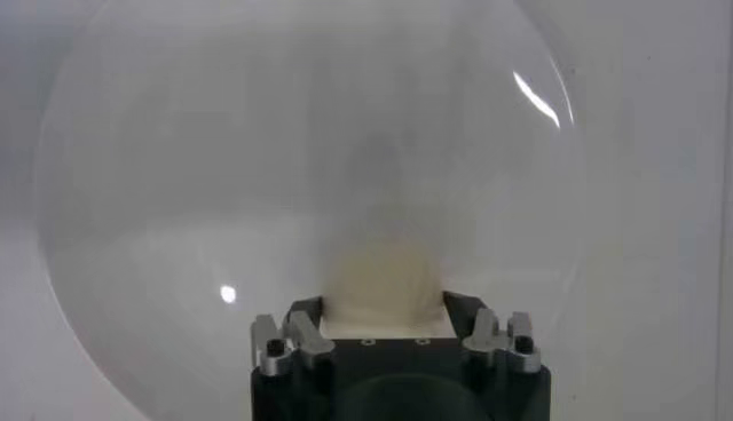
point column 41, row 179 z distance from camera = 7 inches
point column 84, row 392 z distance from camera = 8 inches
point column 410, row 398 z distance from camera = 5 inches
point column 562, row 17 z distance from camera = 10 inches
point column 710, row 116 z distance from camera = 11 inches
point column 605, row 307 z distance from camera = 11 inches
